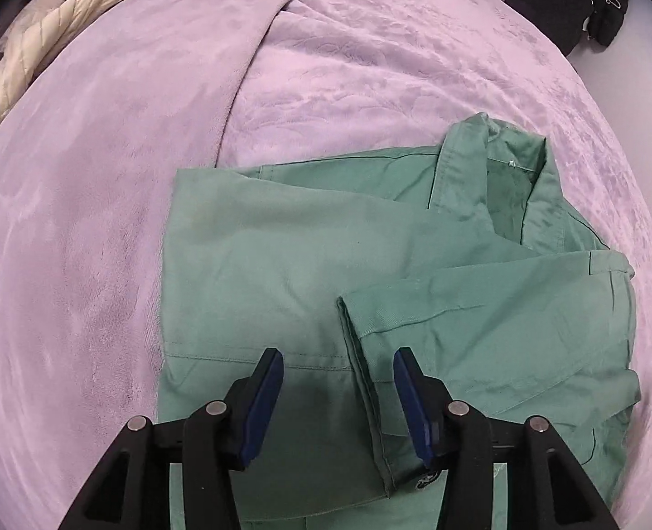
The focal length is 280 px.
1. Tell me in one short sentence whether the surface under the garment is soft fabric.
Yes, the garment is lying on soft, plush fabric.
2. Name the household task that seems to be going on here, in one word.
Folding
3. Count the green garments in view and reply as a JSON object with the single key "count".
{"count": 1}
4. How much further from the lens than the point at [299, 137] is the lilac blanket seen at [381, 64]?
3.2 centimeters
